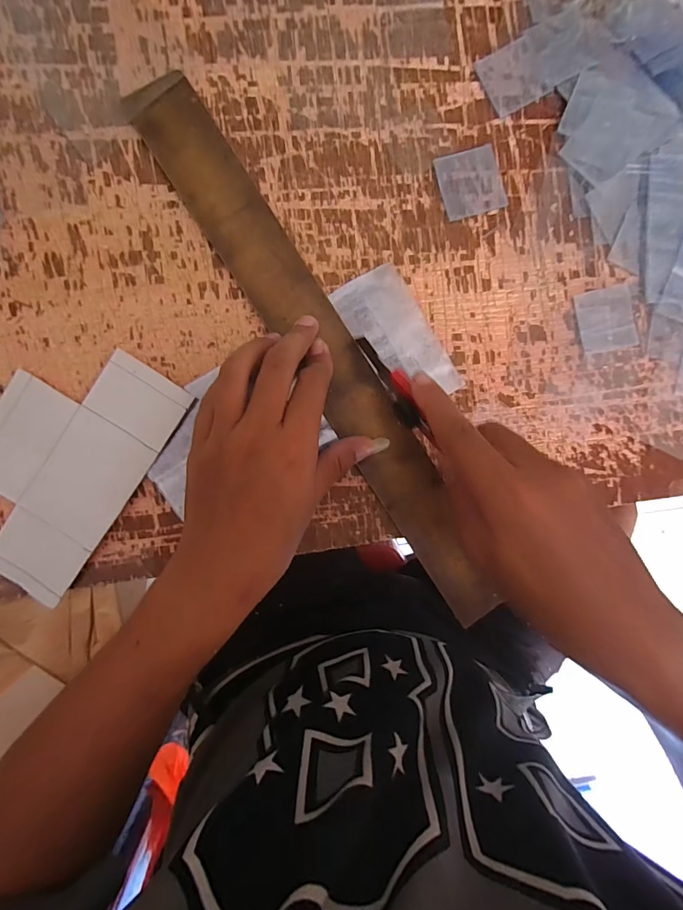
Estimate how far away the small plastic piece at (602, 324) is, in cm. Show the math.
Endpoints: (601, 289), (612, 352)
Real span ≈ 4.9 cm
Apparent span = √((612 - 601)² + (352 - 289)²) = 64 px
Focal length ≈ 420 px
Depth = focal length × real span / apparent span = 420 × 4.9 / 64 = 32.2 cm
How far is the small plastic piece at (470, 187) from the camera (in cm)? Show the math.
Endpoints: (461, 151), (478, 216)
Real span ≈ 4.9 cm
Apparent span = √((478 - 461)² + (216 - 151)²) = 67 px
Depth = focal length × real span / apparent span = 420 × 4.9 / 67 = 30.7 cm
